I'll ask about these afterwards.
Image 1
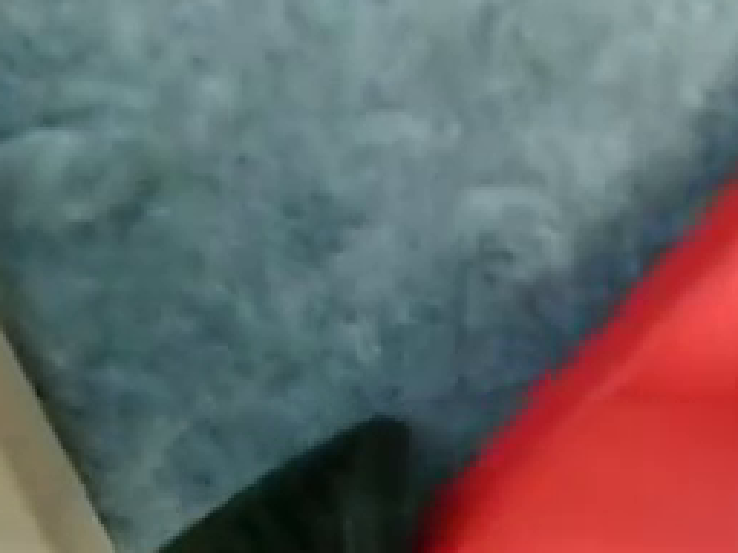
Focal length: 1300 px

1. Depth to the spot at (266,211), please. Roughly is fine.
11 cm
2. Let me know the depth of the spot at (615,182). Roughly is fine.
10 cm
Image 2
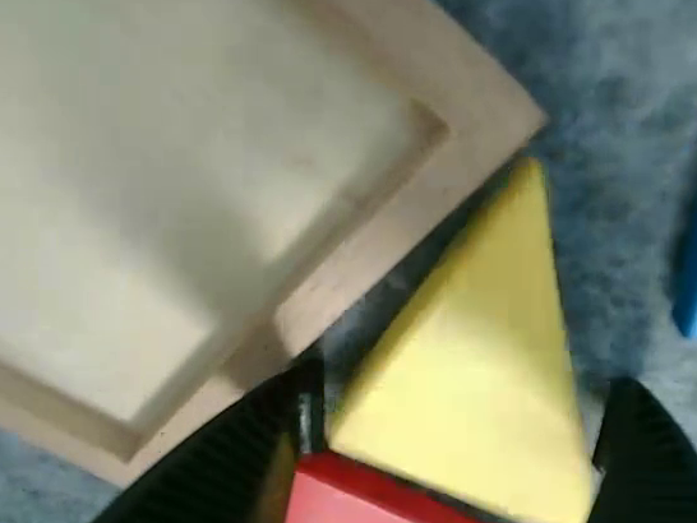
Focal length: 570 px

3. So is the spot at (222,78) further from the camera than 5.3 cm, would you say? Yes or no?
yes
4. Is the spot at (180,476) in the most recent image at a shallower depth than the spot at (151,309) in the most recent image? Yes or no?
yes
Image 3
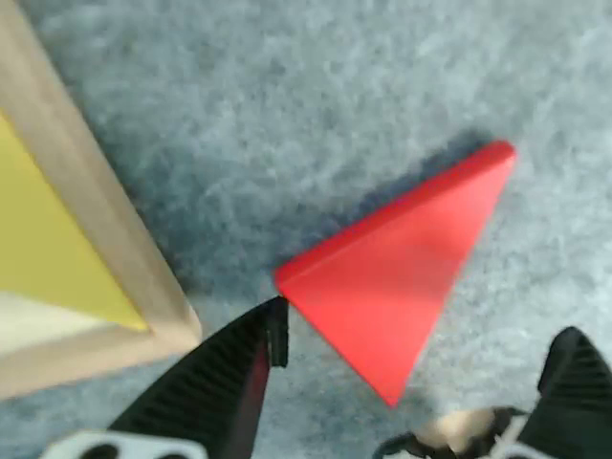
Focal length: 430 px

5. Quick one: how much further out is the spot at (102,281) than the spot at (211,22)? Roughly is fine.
2 cm
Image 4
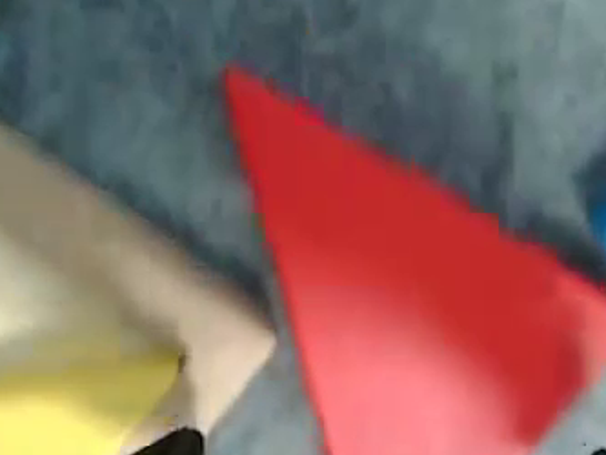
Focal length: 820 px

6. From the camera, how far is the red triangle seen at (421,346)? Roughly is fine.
12 cm
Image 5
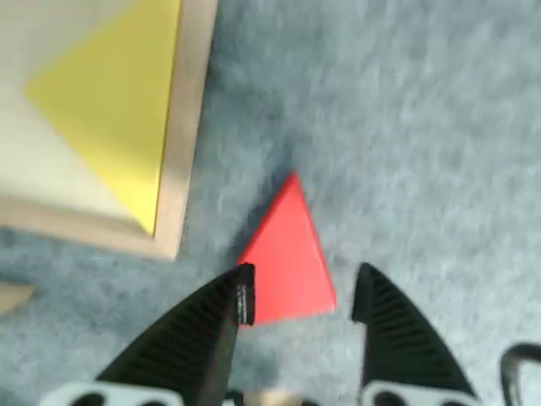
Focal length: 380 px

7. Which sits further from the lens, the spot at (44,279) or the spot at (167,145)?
the spot at (44,279)
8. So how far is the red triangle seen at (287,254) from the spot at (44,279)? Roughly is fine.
11 cm
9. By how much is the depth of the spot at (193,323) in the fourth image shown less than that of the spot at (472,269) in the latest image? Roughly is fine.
5 cm
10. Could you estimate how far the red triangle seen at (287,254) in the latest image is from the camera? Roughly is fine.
16 cm
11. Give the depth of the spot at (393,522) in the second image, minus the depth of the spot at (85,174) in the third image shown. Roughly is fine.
4 cm
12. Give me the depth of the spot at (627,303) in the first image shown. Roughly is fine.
11 cm
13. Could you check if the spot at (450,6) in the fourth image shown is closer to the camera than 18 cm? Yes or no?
yes
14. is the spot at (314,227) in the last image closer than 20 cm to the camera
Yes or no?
yes
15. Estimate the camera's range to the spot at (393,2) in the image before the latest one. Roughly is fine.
12 cm
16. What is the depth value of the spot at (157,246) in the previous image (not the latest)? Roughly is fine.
12 cm
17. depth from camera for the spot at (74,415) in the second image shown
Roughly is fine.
13 cm
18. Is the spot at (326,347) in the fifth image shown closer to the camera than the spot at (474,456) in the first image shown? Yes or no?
no
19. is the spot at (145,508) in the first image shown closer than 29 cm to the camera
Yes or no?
yes
